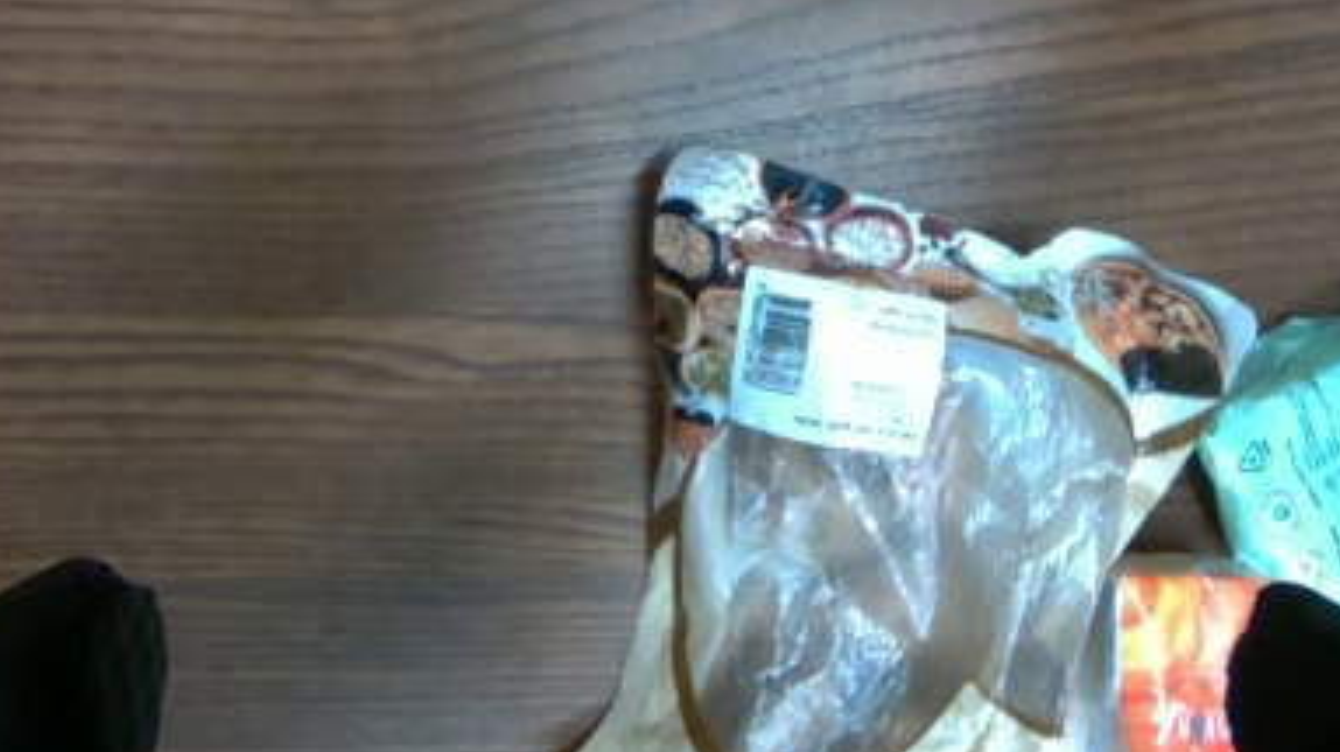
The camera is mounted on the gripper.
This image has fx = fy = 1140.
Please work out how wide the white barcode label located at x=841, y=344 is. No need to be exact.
About 5cm.
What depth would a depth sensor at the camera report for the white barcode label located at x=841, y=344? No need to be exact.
About 27cm.
